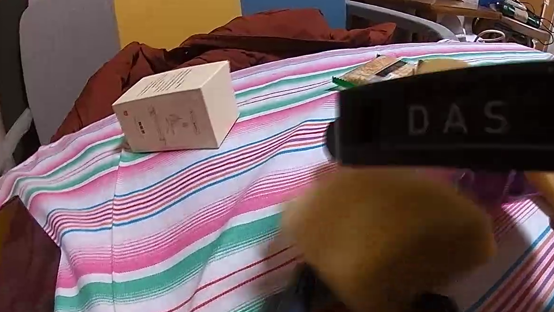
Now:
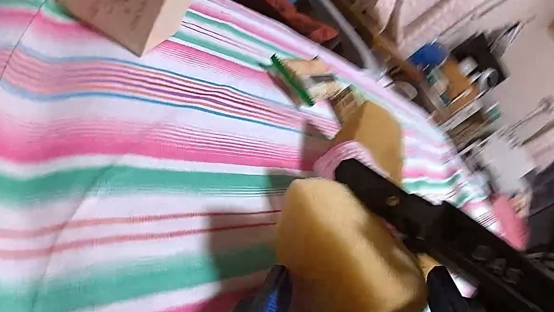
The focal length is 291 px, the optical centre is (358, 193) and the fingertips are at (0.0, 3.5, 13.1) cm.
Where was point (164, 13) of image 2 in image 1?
[210, 109]
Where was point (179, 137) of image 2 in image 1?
[274, 184]
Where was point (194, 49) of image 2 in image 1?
[263, 116]
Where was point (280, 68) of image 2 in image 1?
[346, 83]
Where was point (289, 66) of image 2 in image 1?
[352, 76]
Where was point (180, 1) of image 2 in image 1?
[218, 93]
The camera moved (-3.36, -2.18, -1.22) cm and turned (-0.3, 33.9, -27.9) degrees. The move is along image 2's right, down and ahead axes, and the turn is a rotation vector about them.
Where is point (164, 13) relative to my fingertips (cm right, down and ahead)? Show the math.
Match in image 1: (210, 109)
Lens distortion: too large to triangulate
Depth by eye: about 11.8 cm
Right of the camera: about -11.3 cm
Down from the camera: about -10.5 cm
From the fingertips = (right, down, depth) - fingertips = (-11.3, -10.5, 11.8) - (0.0, 3.5, 13.1) = (-11.3, -14.0, -1.3) cm
Between the fingers? no
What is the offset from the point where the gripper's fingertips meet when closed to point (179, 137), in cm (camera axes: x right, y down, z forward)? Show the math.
Match in image 1: (274, 184)
Lens distortion: too large to triangulate
Depth by eye: about 13.0 cm
Right of the camera: about -9.3 cm
Down from the camera: about -2.9 cm
From the fingertips = (right, down, depth) - fingertips = (-9.3, -2.9, 13.0) - (0.0, 3.5, 13.1) = (-9.3, -6.4, -0.1) cm
Between the fingers? no
